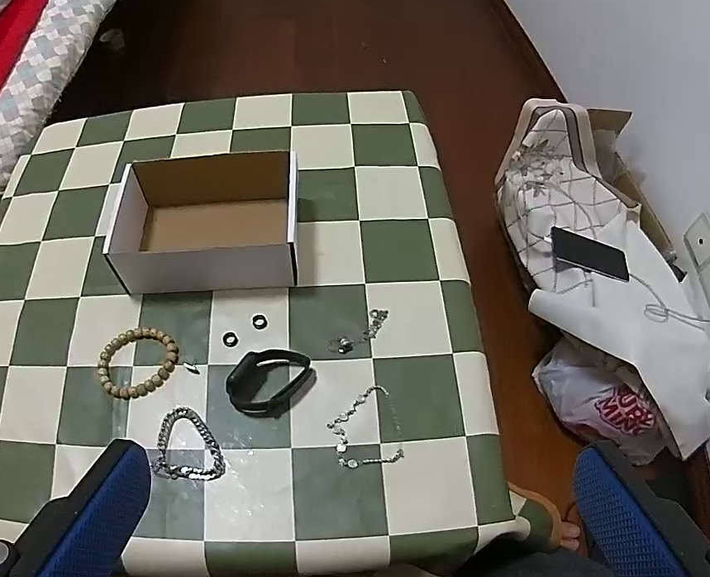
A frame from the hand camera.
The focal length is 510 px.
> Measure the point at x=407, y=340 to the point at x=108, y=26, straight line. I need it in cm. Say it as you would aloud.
one hundred seventy-seven centimetres
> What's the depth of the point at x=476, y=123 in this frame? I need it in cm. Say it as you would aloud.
one hundred twenty-eight centimetres
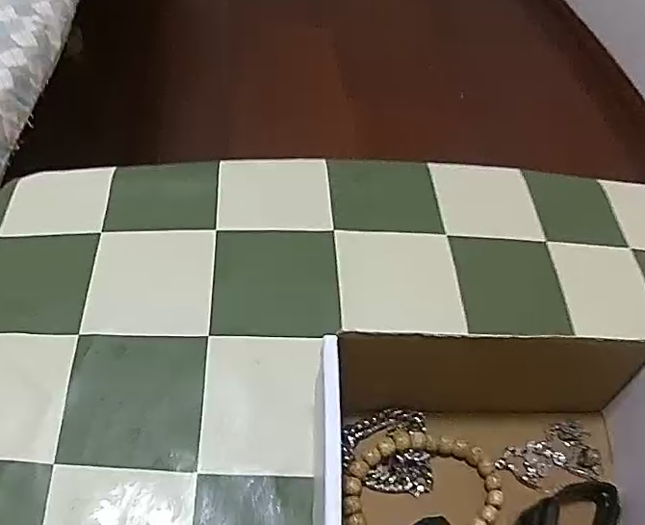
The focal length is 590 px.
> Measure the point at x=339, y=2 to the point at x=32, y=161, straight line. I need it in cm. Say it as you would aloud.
ninety-two centimetres
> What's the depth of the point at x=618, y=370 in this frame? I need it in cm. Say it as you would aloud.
twenty-eight centimetres
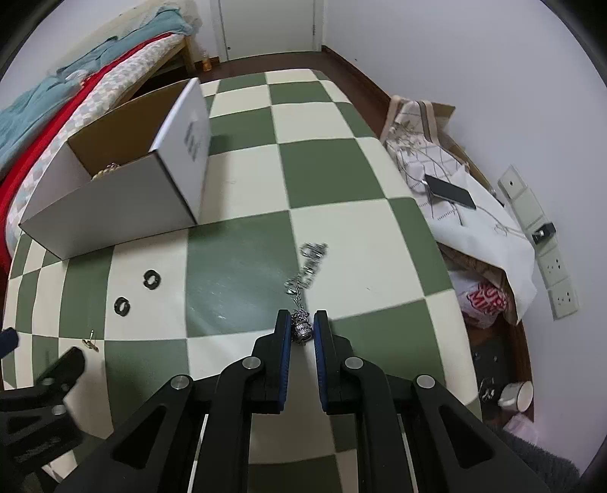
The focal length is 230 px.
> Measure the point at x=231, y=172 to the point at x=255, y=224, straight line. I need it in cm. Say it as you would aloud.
six centimetres
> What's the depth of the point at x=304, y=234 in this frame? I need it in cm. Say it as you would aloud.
fifteen centimetres
